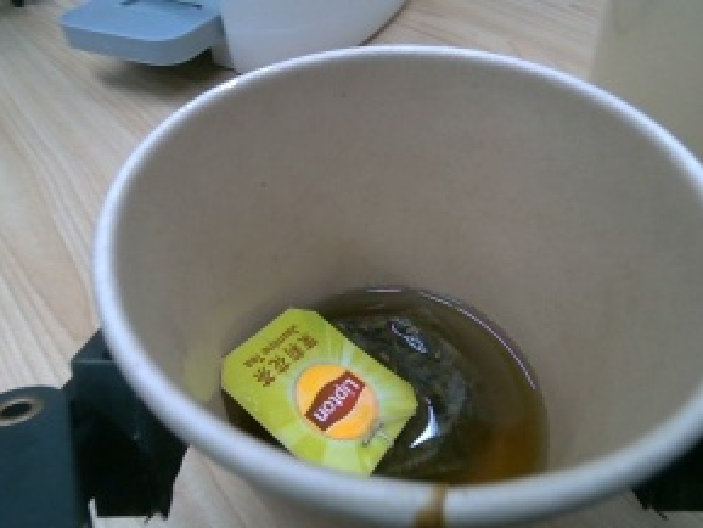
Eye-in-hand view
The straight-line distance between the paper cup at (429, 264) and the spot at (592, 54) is 0.197 m.
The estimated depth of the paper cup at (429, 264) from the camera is 0.123 m.
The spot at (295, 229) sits 0.108 m from the camera.
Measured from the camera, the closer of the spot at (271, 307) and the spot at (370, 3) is the spot at (271, 307).
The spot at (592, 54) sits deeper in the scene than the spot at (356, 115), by 0.162 m.
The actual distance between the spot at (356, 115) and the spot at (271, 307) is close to 0.045 m.
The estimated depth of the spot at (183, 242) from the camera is 0.084 m.
